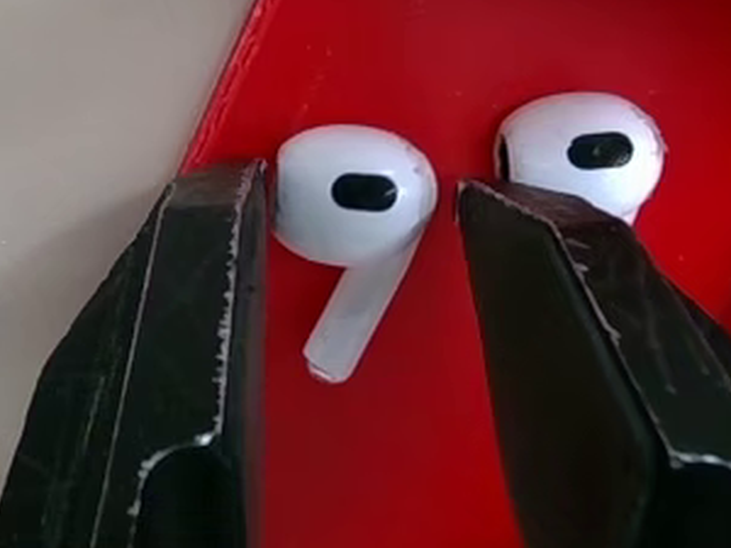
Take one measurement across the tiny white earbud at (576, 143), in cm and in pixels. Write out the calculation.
Real size ≈ 1.7 cm
Endpoints: (506, 119), (660, 172)
Size in pixels = sqrt((660 - 506)^2 + (172 - 119)^2) = 163 px
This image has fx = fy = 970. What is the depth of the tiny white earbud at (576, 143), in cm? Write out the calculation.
Depth = focal length * real size / size in pixels = 970 * 1.7 / 163 = 10.1 cm
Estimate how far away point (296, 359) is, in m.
0.11
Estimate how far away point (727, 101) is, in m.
0.11
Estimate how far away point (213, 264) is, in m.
0.07
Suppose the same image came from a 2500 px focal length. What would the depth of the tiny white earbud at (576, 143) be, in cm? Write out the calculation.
Depth = focal length * real size / size in pixels = 2500 * 1.7 / 163 = 26.1 cm
